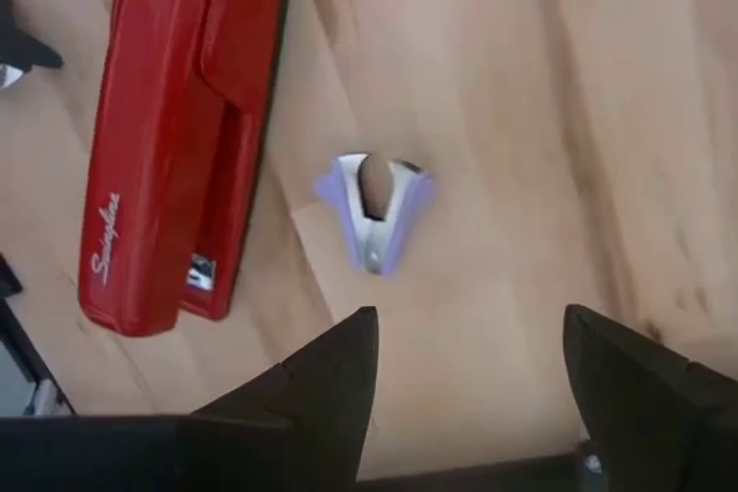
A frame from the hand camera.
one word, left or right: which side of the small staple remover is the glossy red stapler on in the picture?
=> Left
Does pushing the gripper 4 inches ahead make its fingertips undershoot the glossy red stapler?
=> No
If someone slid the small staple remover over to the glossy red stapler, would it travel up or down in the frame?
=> Up
